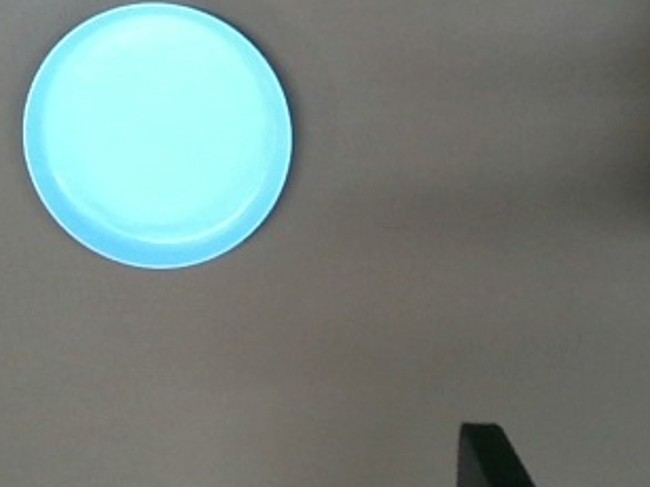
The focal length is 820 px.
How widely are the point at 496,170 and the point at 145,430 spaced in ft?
1.09

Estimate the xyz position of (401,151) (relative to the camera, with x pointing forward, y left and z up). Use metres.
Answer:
(0.585, -0.053, 0.066)

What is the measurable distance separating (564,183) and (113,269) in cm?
33.3

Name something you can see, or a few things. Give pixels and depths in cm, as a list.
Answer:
- empty blue plate (155, 132): 57.0 cm

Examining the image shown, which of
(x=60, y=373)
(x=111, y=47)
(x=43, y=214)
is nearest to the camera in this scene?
(x=111, y=47)

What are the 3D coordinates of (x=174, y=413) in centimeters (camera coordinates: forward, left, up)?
(64.1, 11.7, -13.0)

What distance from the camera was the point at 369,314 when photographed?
622mm

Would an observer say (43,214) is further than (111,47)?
Yes

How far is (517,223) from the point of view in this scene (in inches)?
23.80

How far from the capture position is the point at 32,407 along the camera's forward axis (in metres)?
0.64

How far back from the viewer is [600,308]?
2.056ft

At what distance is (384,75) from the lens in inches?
22.37

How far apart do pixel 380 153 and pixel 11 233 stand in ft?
0.91

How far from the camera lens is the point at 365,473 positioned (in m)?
0.66

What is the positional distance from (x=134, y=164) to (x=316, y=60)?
149 millimetres

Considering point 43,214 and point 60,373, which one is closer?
point 43,214

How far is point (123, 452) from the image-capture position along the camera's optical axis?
649mm

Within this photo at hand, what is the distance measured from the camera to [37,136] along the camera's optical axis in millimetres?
559
